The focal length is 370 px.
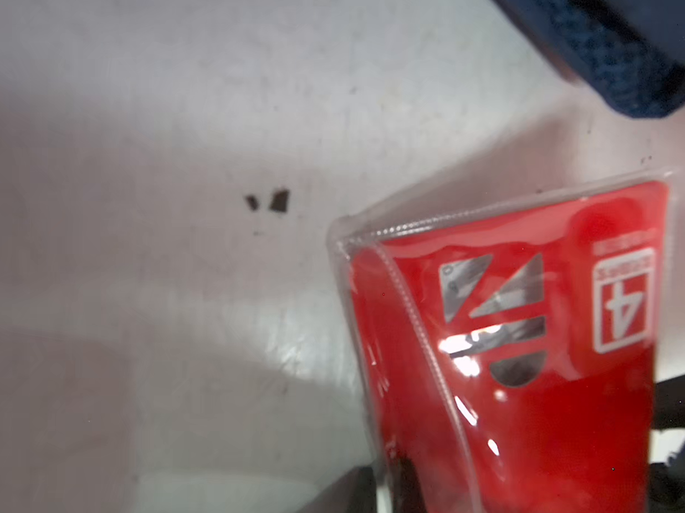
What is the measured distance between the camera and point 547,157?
3.89 inches

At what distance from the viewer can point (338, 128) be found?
7.1cm

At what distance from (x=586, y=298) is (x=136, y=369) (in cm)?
9.5

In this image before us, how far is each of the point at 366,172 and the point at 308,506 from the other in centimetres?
7.4

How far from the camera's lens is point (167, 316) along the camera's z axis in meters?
0.065

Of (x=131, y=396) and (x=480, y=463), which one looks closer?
(x=131, y=396)

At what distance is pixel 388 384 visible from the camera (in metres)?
0.085

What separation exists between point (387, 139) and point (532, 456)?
8.2 cm

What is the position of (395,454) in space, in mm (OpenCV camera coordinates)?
(13, 46, 88)

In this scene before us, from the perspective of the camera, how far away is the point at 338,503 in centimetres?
9.1

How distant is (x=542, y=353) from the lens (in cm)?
8.5

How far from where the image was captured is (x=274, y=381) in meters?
0.077

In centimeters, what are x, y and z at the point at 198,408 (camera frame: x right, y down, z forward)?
(-2.7, 2.7, 7.1)

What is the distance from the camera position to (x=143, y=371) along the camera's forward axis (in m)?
0.065

